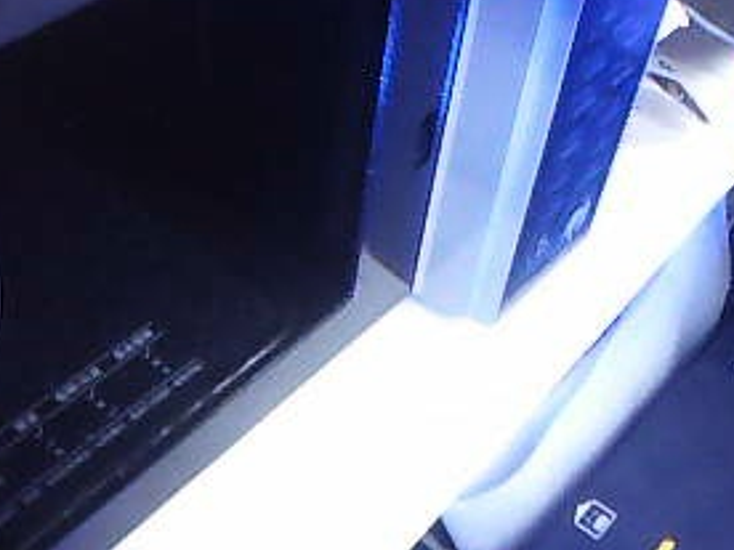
<question>The spot at (655, 328) vs the spot at (554, 312): is the first one nearer the camera? Return a boolean.</question>
<answer>False</answer>
<question>How far from the camera would you say the spot at (195, 367) is, in cm?</question>
<answer>42.4</answer>
<question>What's the spatial distance between the spot at (195, 367) and the spot at (655, 328), in cm?</question>
<answer>45.8</answer>
<question>What's the range from the camera to the spot at (432, 112), in cm?</question>
<answer>41.9</answer>
